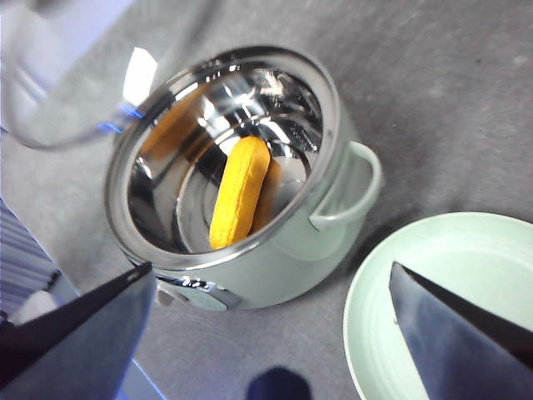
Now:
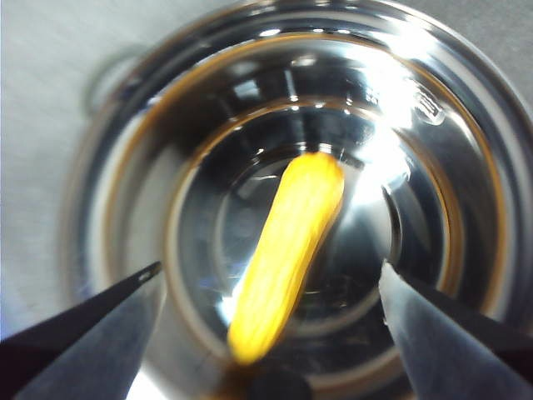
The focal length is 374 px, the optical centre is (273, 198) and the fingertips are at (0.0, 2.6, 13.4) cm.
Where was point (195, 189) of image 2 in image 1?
[192, 178]
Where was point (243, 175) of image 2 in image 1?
[217, 170]
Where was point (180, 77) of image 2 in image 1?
[165, 112]
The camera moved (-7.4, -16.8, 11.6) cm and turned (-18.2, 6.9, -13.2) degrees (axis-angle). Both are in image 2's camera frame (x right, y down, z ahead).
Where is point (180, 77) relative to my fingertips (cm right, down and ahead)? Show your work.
In image 1: (165, 112)
Lens distortion: small
Corrected for the turn = (165, 112) rotated by (18.2, -6.9, 13.2) degrees = (136, -69)
Shift in y = -69 - 77 = -146 px
Pixels from centre = -69 - 198 = -267 px
Depth = (focal length · move down - pixels from centre · move ahead) / shift = (374 · (-16.8) - (-267) · 11.6) / (-146) = (-6283.2 - (-3097.2)) / (-146) = -3186 / (-146) = 21.8 cm
Right of the camera = (x - centre x) · depth / focal length = (180 - 273) · 21.8 / 374 = -5.4 cm
Down from the camera = (y - centre y) · depth / focal length = (77 - 198) · 21.8 / 374 = -7.1 cm
From the fingertips = (right, down, depth) - fingertips = (-5.4, -7.1, 21.8) - (0.0, 2.6, 13.4) = (-5.4, -9.7, 8.4) cm
Between the fingers? no
